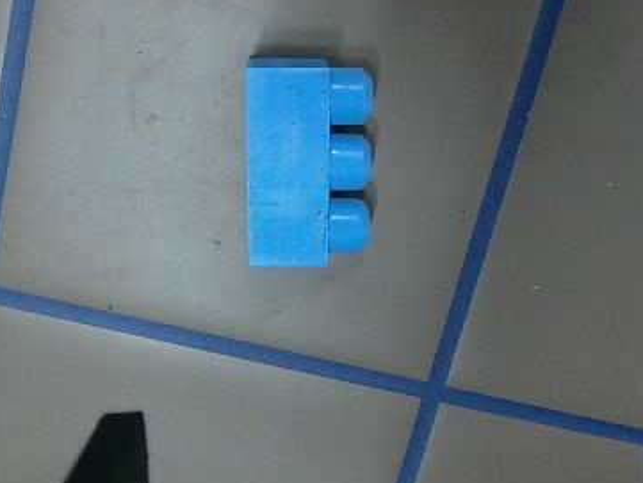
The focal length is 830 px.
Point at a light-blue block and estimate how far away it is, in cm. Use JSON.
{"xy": [301, 98], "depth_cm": 36.5}
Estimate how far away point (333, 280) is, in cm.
42.1
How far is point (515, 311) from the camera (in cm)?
42.9
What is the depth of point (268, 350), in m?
0.43
